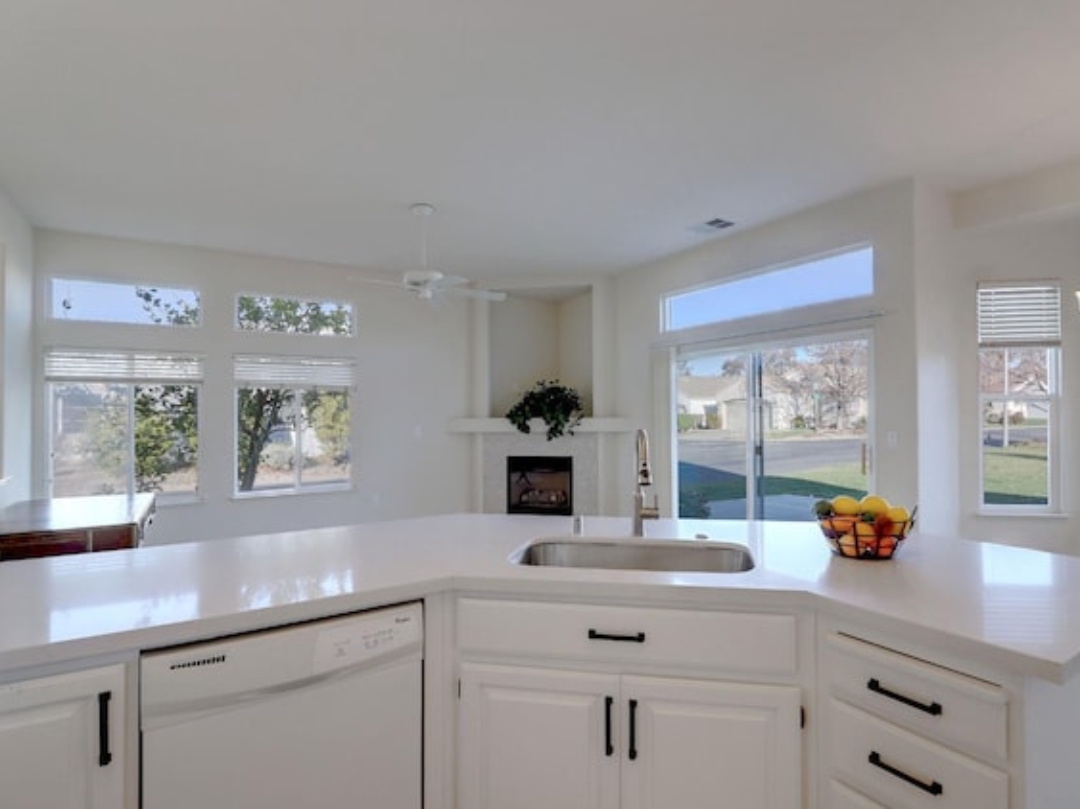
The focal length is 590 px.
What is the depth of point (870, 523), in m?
1.726
